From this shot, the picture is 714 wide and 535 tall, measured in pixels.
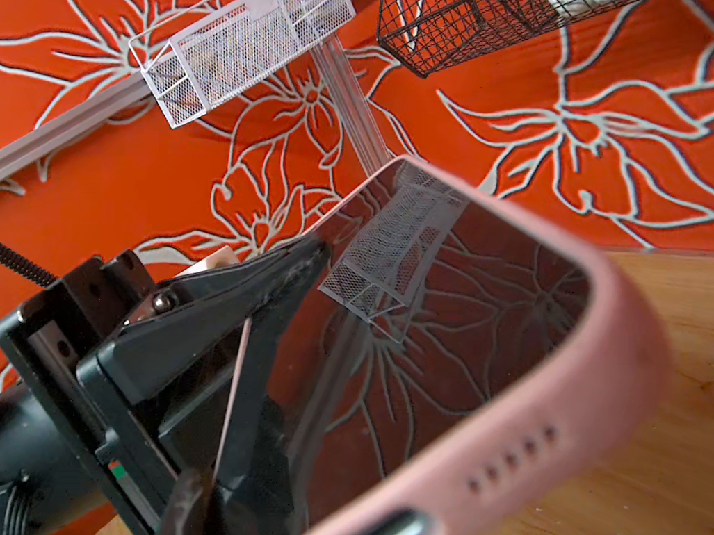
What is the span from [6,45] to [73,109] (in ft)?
0.349

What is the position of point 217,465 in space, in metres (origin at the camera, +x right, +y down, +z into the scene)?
(-0.029, 0.038, 0.094)

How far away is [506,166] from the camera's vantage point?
2.235 ft

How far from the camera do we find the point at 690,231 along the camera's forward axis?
58.1 centimetres

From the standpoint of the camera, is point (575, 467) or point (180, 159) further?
point (180, 159)

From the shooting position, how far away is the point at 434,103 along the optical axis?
697 millimetres

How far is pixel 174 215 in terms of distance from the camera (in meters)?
0.628

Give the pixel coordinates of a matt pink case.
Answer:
[530,457]

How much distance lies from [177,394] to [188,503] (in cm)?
7.7

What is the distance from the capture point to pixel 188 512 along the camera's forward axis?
7.8 centimetres

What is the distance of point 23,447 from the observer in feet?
0.470

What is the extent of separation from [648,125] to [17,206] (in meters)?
0.706

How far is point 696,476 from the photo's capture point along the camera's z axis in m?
0.382

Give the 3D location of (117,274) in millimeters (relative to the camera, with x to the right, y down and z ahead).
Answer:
(-97, 3, 173)

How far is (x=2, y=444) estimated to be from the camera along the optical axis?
0.471 ft

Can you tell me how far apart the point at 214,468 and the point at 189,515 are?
0.016m

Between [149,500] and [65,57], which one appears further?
[65,57]

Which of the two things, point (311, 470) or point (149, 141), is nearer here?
point (311, 470)
